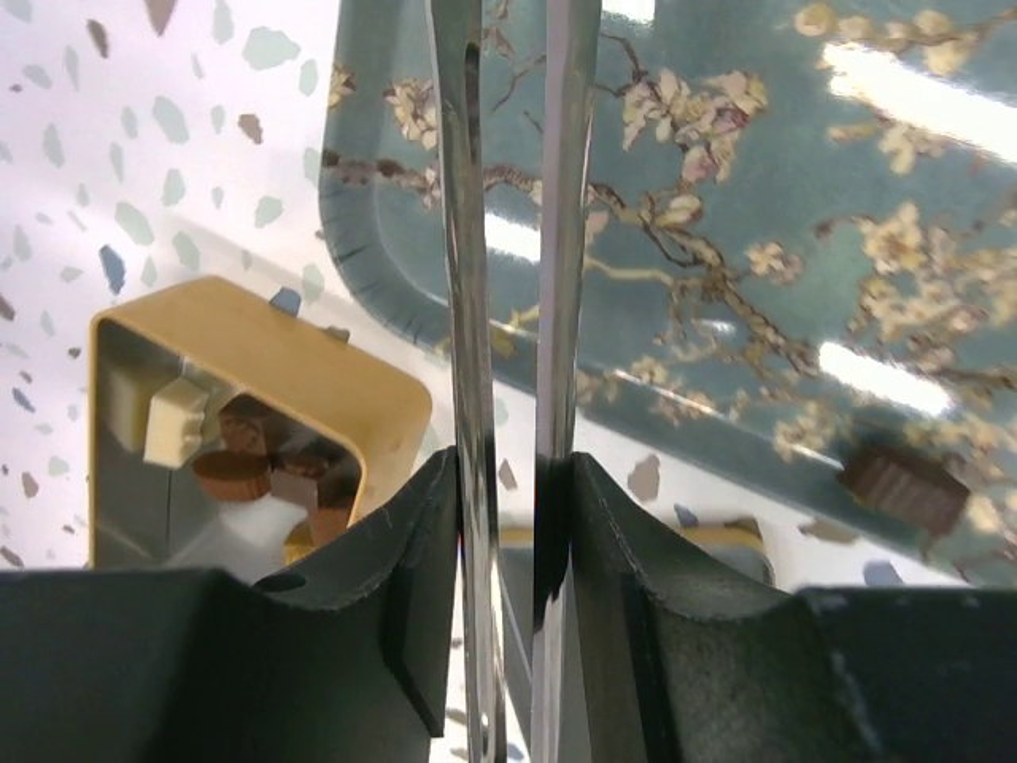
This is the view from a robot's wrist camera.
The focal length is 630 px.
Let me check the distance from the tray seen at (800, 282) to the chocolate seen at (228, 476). 9.2 in
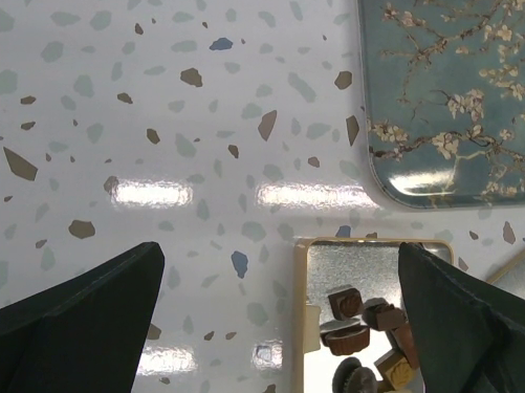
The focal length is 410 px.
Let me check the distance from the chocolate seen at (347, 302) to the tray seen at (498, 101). 9.1 in
